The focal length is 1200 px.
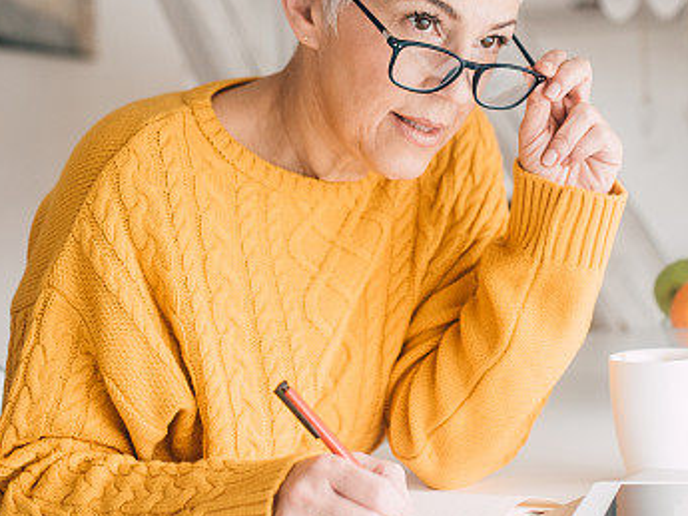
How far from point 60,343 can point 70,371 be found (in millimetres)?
28

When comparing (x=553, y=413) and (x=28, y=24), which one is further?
(x=28, y=24)

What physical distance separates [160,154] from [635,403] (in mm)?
536

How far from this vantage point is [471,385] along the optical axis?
1.22m

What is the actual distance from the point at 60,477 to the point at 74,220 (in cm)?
26

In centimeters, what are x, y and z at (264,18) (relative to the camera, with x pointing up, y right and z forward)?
(53, -17, 262)

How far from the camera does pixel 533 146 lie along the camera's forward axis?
124 cm

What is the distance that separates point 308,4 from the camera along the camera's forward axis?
127 centimetres

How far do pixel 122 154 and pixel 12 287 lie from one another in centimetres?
189

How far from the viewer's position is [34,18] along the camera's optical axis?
2988mm

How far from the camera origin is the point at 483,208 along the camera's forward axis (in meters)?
1.37

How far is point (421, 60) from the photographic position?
3.93ft

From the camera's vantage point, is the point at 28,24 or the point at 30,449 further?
the point at 28,24

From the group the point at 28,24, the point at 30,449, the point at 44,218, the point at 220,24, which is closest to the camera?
the point at 30,449

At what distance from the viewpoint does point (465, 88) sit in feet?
3.97

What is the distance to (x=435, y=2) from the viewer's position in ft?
3.81

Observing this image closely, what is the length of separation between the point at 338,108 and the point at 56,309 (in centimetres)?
35

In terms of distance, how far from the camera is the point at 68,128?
3.13 meters

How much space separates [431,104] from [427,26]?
0.26ft

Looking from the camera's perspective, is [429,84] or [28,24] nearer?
[429,84]

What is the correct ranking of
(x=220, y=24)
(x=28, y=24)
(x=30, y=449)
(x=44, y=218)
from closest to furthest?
(x=30, y=449)
(x=44, y=218)
(x=220, y=24)
(x=28, y=24)

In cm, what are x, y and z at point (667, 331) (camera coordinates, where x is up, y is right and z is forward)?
(-9, 39, 143)

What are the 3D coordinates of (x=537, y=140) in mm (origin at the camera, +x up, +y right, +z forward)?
(123, 202, 1235)
